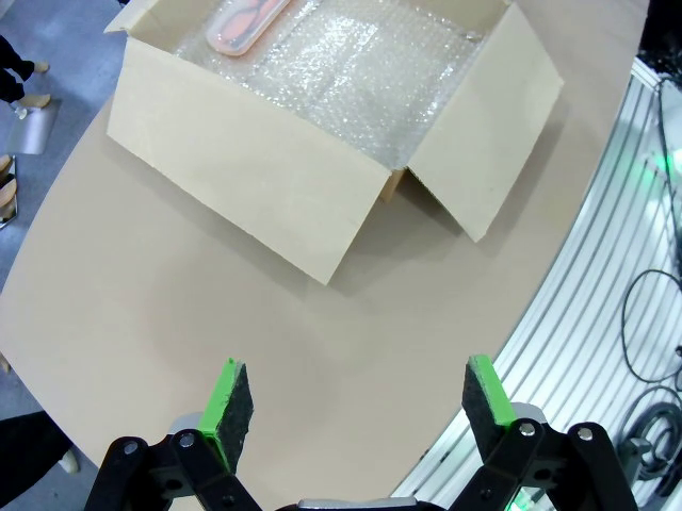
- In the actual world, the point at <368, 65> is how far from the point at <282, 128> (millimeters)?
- 167mm
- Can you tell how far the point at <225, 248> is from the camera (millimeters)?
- 413mm
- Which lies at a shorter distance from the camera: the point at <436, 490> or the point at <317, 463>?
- the point at <317, 463>
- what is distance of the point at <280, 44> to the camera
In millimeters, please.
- 423mm
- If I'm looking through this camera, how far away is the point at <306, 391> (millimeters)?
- 396mm
